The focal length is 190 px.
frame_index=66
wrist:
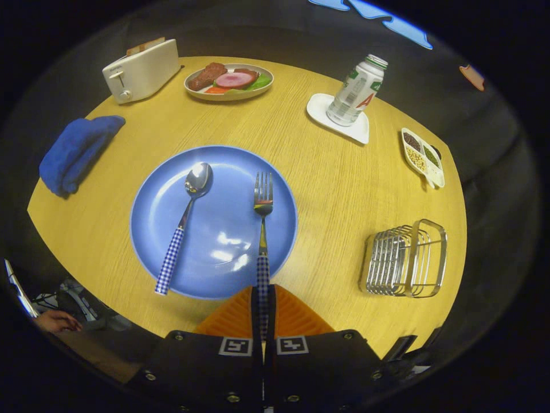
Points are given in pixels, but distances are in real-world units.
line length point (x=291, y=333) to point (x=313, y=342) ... 1.7 cm
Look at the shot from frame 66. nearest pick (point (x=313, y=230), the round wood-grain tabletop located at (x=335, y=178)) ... point (x=313, y=230)
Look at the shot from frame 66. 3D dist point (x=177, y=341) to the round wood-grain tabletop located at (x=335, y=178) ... 29.2 cm
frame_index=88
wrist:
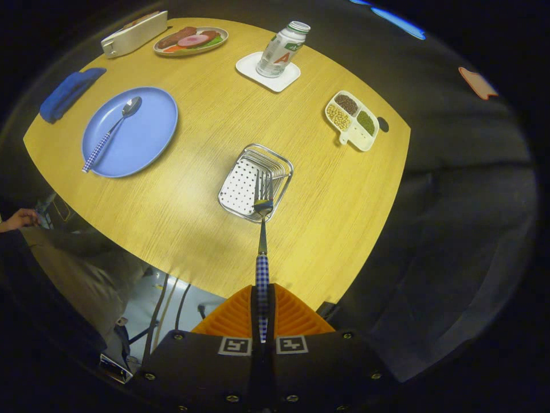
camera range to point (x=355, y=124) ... 38.7 cm
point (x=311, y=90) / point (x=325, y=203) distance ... 31.5 cm
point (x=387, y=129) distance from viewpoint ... 44.4 cm
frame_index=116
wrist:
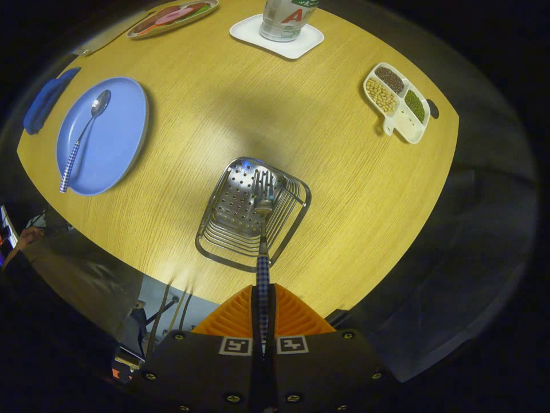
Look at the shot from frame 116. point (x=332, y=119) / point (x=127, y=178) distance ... 31.8 cm
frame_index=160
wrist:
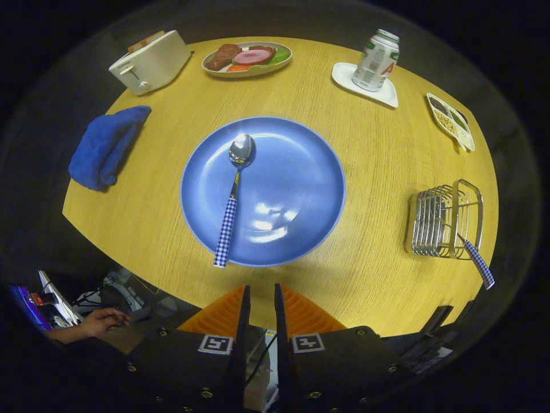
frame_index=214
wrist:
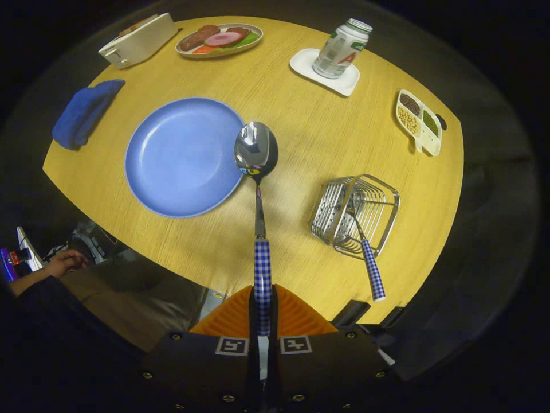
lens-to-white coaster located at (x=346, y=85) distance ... 25.3 cm
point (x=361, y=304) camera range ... 29.0 cm
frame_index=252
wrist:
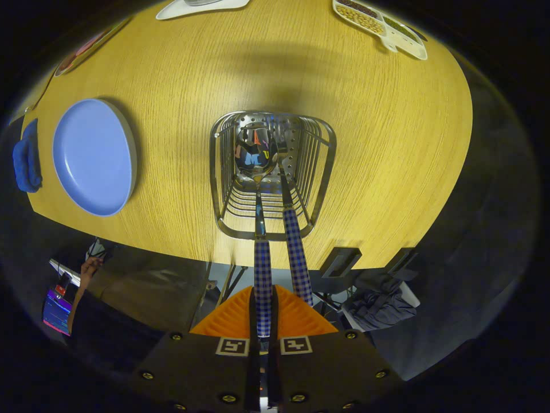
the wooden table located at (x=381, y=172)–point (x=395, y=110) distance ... 9.3 cm
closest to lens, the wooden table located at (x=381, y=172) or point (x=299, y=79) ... point (x=299, y=79)
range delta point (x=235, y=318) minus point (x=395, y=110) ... -7.4 cm
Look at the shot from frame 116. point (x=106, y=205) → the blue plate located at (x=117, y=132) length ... 13.7 cm
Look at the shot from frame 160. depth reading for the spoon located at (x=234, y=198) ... 23.3 cm
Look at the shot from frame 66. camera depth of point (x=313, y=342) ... 5.9 cm
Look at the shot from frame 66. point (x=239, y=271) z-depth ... 20.0 cm
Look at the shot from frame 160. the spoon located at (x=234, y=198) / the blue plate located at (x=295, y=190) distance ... 7.9 cm
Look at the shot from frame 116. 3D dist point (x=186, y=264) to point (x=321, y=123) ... 32.6 cm
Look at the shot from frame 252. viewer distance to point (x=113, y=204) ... 20.6 cm
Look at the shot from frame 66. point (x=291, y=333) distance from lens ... 7.3 cm
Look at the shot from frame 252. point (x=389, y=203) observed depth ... 23.8 cm
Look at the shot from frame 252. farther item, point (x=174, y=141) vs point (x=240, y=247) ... point (x=240, y=247)
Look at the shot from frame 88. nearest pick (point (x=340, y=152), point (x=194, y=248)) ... point (x=194, y=248)
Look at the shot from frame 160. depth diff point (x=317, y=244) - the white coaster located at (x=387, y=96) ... -5.8 cm
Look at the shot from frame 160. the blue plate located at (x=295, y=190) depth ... 24.1 cm
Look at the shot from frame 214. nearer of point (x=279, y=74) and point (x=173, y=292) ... point (x=279, y=74)
